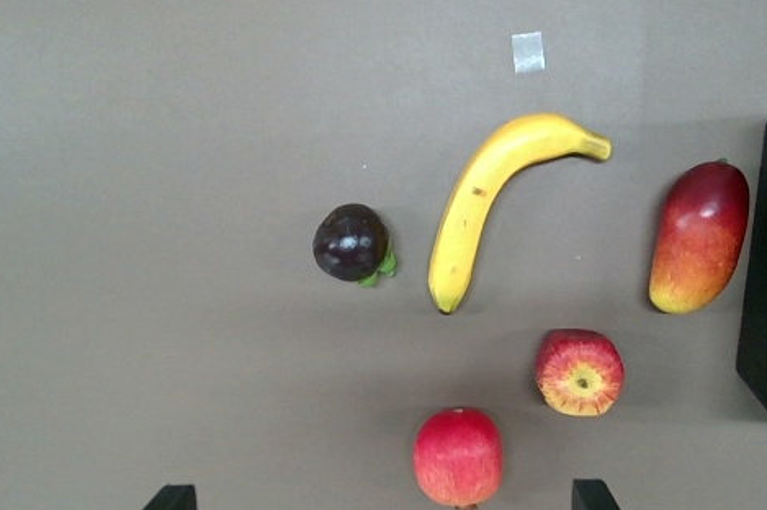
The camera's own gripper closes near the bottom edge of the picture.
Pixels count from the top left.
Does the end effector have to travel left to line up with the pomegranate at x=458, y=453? no
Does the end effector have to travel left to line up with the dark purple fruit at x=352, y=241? yes
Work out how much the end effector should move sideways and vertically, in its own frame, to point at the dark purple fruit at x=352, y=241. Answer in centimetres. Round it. Shift 5 centimetres to the left and 5 centimetres up.
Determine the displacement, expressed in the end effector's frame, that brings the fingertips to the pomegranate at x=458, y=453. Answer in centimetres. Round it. The fingertips will meet the pomegranate at x=458, y=453 after a gripper-frame move of 3 centimetres to the right, 12 centimetres down and 32 centimetres forward.
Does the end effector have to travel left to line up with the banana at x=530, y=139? no
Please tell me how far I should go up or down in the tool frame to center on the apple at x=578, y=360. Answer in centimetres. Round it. For the arm to point straight at the apple at x=578, y=360, its up/down shift in the tool frame is 4 centimetres down.
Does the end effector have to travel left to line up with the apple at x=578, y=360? no
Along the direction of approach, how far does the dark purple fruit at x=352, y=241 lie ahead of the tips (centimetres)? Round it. The dark purple fruit at x=352, y=241 is 33 centimetres ahead.
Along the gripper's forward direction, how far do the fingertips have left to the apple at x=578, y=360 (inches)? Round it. The apple at x=578, y=360 is 12 inches ahead.
